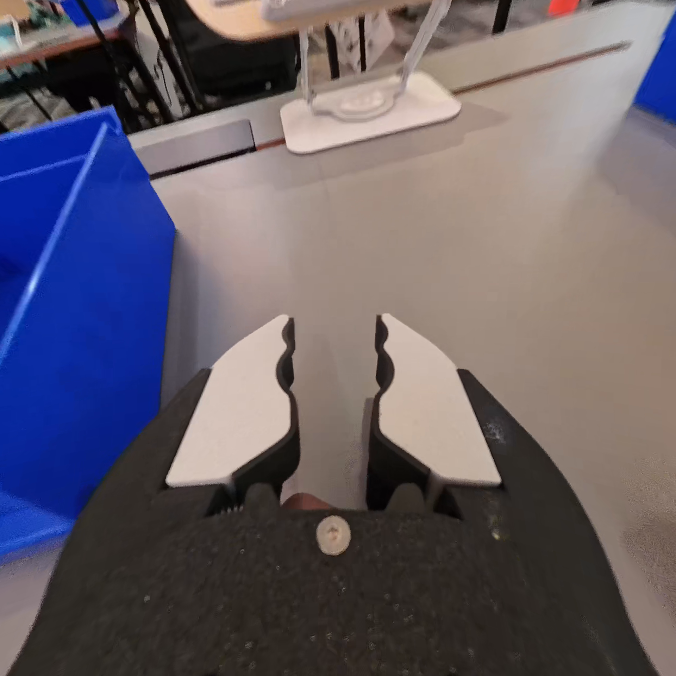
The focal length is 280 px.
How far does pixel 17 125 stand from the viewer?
9.507 feet

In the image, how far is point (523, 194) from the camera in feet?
0.851

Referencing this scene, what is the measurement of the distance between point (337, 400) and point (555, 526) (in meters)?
0.133

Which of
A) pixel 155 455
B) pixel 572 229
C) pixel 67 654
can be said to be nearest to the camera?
pixel 67 654

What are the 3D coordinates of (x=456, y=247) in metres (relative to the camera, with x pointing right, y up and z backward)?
(0.099, 0.076, -0.236)

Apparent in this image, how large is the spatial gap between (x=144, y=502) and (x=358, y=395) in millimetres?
133

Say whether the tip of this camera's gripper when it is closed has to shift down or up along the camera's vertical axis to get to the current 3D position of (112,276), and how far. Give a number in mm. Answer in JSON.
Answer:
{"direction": "up", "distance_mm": 28}

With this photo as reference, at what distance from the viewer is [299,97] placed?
0.455m

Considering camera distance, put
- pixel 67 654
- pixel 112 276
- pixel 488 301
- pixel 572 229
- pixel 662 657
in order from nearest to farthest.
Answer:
1. pixel 67 654
2. pixel 662 657
3. pixel 112 276
4. pixel 488 301
5. pixel 572 229

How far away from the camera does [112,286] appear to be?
171 millimetres

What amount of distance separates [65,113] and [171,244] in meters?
4.130

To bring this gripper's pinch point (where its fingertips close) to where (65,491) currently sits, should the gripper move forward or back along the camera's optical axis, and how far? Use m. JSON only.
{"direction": "back", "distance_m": 0.033}

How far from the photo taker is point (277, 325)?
11.6 cm

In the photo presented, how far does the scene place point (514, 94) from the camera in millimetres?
363

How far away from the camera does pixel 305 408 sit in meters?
0.180

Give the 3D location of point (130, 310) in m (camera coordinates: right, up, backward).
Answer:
(-0.134, 0.018, -0.183)

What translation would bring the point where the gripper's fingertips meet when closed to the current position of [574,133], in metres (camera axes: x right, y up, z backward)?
(0.251, 0.207, -0.156)

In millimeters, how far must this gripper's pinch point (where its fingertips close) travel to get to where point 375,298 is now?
84

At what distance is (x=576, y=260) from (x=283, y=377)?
239 mm

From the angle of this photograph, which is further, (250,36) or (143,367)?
(250,36)

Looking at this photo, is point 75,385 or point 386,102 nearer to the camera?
point 75,385

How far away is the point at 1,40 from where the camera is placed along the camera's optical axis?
1508mm

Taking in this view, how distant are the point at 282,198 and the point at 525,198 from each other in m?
0.238

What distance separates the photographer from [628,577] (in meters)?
0.121

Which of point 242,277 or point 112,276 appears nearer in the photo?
point 112,276

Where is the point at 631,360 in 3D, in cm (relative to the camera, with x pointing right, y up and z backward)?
(17.4, -1.3, -16.8)

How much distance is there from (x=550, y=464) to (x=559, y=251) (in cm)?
21.9
